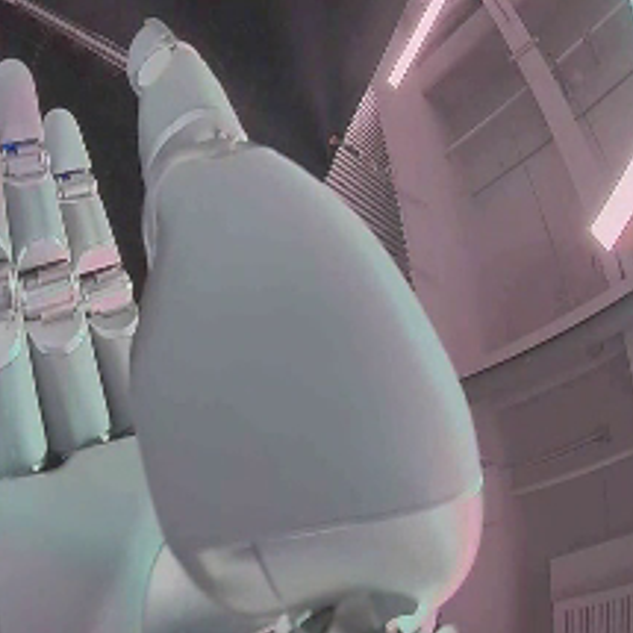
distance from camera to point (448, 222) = 8 feet
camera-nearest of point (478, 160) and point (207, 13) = point (207, 13)
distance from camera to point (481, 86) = 8 feet
